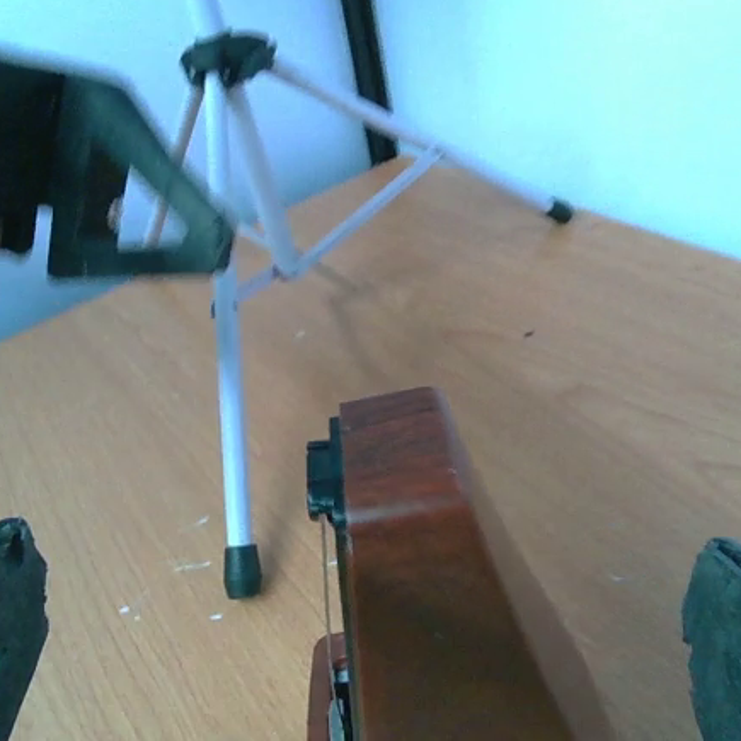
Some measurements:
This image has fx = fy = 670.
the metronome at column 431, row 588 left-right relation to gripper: Right.
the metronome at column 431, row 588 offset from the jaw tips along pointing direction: 2.7 cm.
